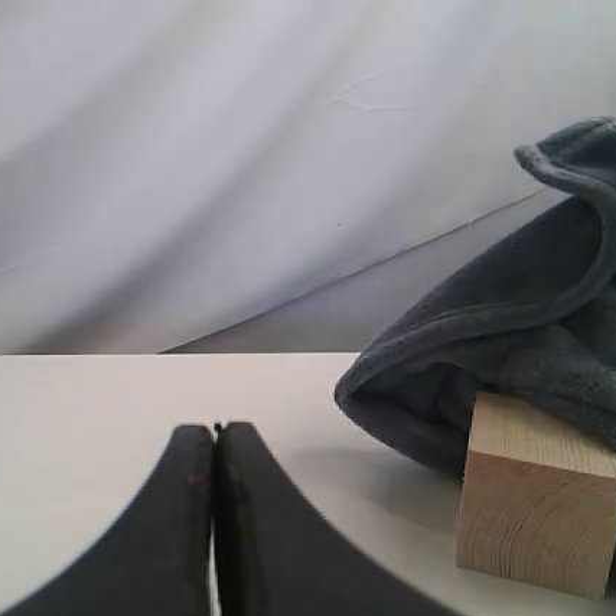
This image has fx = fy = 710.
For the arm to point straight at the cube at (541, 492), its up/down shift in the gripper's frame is 8.8 cm down.
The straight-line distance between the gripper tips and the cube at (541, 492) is 20.1 cm.
